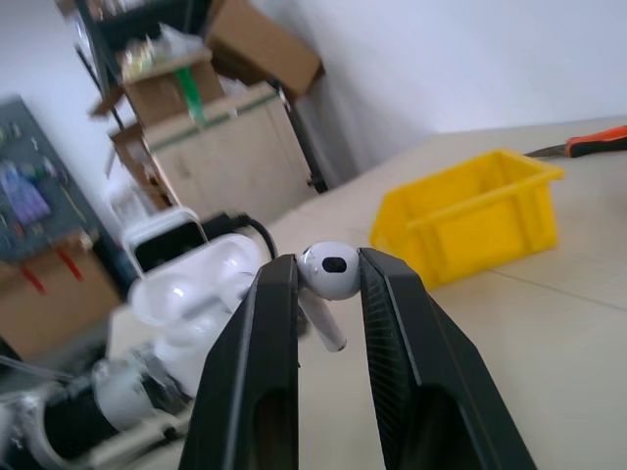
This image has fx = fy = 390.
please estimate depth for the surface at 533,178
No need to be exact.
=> Estimated at 35 centimetres.
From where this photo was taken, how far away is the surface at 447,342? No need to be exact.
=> Approximately 6 centimetres.
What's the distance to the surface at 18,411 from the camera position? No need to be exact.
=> 28 centimetres or so.
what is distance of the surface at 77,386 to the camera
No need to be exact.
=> Maybe 29 centimetres.
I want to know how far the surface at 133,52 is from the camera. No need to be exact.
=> About 97 centimetres.
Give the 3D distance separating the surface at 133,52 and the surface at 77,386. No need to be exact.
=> It comes to 93 centimetres.
